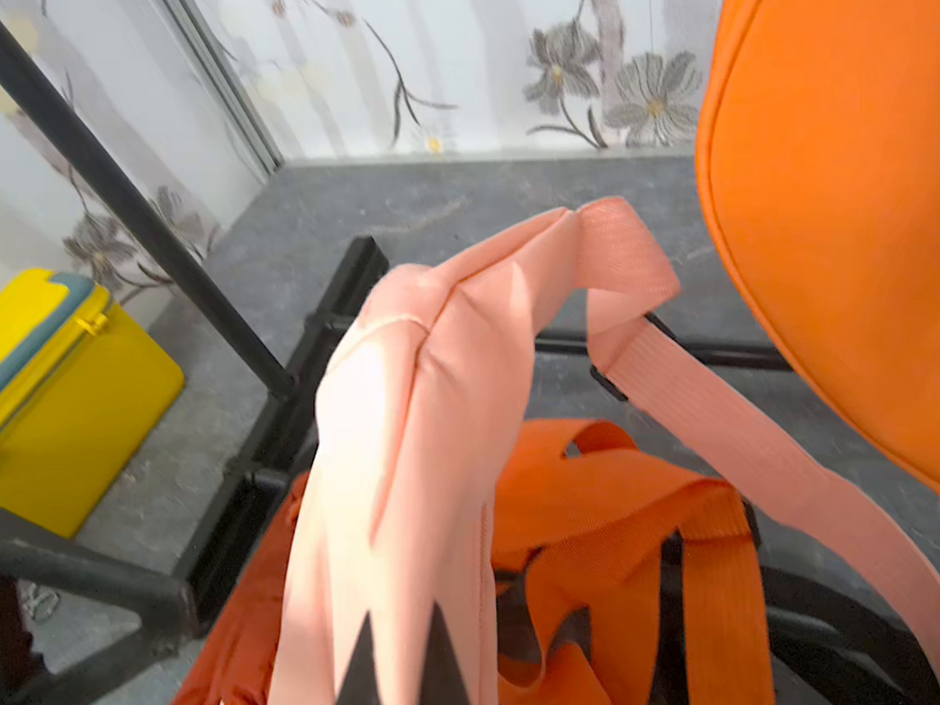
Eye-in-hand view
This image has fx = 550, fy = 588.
Move the end effector until it points at the bag located at (934, 166) — how far in each direction, sideways and vertical? Answer in a sentence.
The move is 140 millimeters to the right and 58 millimeters up.
please estimate depth for the orange strap
Tell me briefly.
Maybe 287 millimeters.
In the approach direction, what's the distance between the fingertips and the bag located at (934, 166)? Tell me briefly.
Roughly 86 millimeters ahead of the tips.
Can you confirm the orange strap lies to the right of the end effector?
Yes
